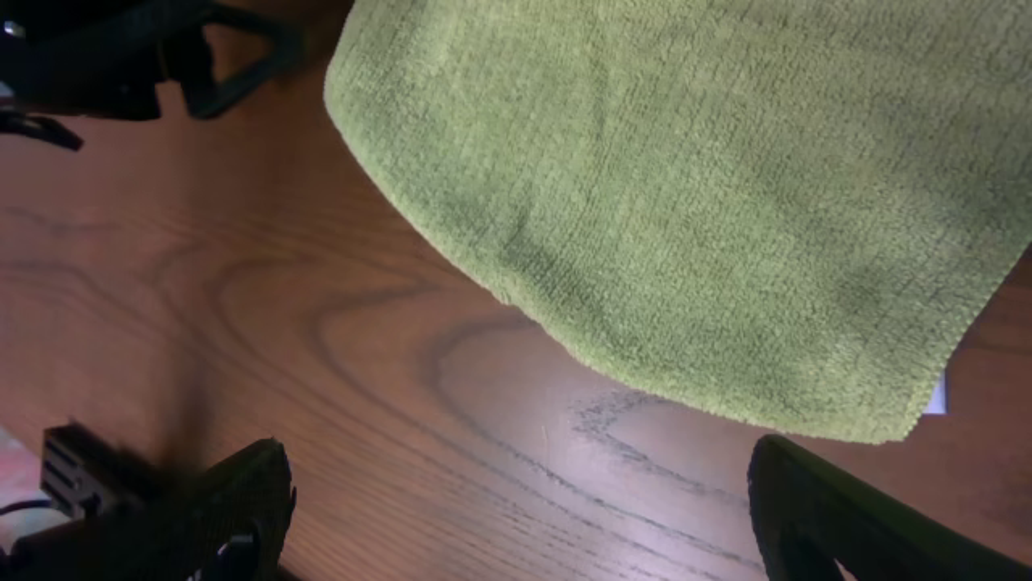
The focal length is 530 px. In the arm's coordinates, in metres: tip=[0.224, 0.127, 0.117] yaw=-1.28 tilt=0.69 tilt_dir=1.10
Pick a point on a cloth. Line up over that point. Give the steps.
Cloth: pixel (718, 176)
Where the gripper would land: (677, 389)
Gap right in the image ≈ 0.014 m
Gap up in the image ≈ 0.079 m
Image right, in the arm's axes = (cos(yaw), sin(yaw)) = (cos(-1.28), sin(-1.28)) = (0.287, -0.958)
Image up, in the arm's axes = (-sin(yaw), cos(yaw)) = (0.958, 0.287)
Move = gap right · image right + gap up · image up = 0.014 · (0.287, -0.958) + 0.079 · (0.958, 0.287) = (0.080, 0.009) m
New position = tip + move = (0.224, 0.127) + (0.080, 0.009) = (0.304, 0.136) m
Length of the move = √(0.080² + 0.009²) = 0.081 m
Lined up before the move (within 0.02 m)? 0.081 ≥ 0.02, so no
